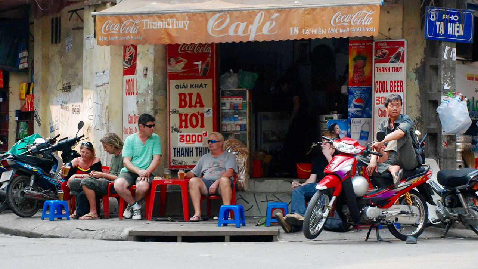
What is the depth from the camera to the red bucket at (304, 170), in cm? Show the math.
Opposite edges: (304, 163), (304, 179)
True size across the view ≈ 24.1 cm
Size in pixels = 179 - 163 = 16 px
Focal length ≈ 1250 px
Distance from the camera = focal length · true size / size in pixels = 1250 · 24.1 / 16 = 1882.8 cm
